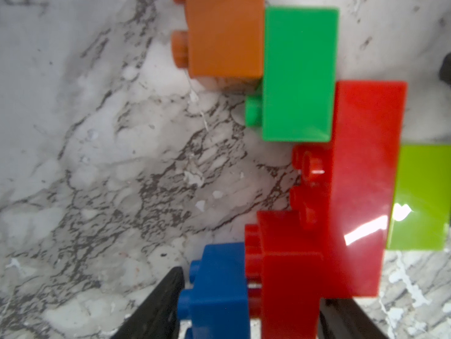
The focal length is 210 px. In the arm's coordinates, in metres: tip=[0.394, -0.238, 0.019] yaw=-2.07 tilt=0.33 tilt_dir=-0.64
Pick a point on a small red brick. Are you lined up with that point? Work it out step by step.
Small red brick: at (287, 277)
Going straight down, the gripper lands at: (246, 275)
Gap right in the picture ≈ 0.010 m
Gap up in the picture ≈ 0.021 m
Picture right, in the arm's axes = (cos(yaw), sin(yaw)) = (cos(-2.07), sin(-2.07)) = (-0.479, -0.878)
Picture up, in the arm's axes = (-sin(yaw), cos(yaw)) = (0.878, -0.479)
Move = gap right * picture right + gap up * picture up = 0.010 * (-0.479, -0.878) + 0.021 * (0.878, -0.479) = (0.014, -0.019) m
Goal = tip + move = (0.394, -0.238) + (0.014, -0.019) = (0.408, -0.257) m
Length of the move = sqrt(0.014^2 + (-0.019)^2) = 0.024 m
Lined up (within 0.02 m)? 0.024 >= 0.02, so no
